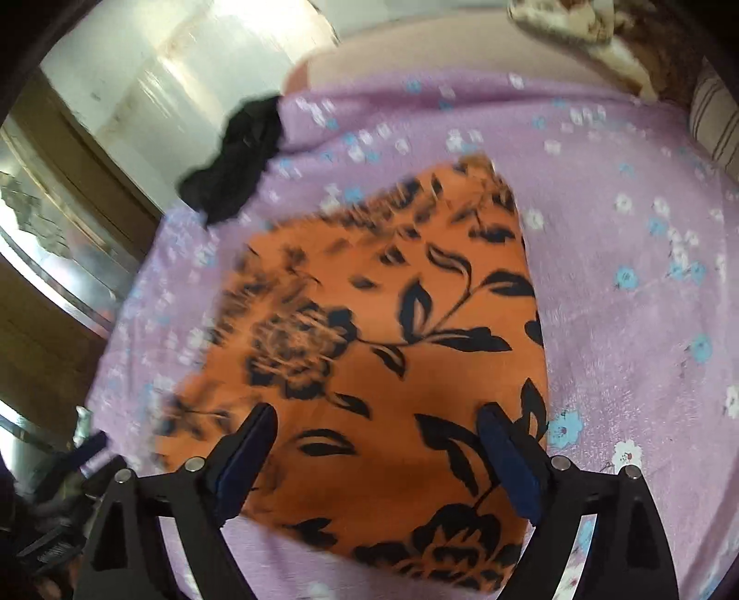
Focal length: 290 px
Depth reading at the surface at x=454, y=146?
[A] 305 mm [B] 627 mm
A
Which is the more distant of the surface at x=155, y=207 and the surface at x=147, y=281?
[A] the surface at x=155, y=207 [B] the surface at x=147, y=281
A
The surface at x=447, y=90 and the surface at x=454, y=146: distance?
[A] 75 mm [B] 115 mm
B
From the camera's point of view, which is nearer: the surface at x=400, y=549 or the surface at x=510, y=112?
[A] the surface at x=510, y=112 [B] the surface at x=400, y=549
B
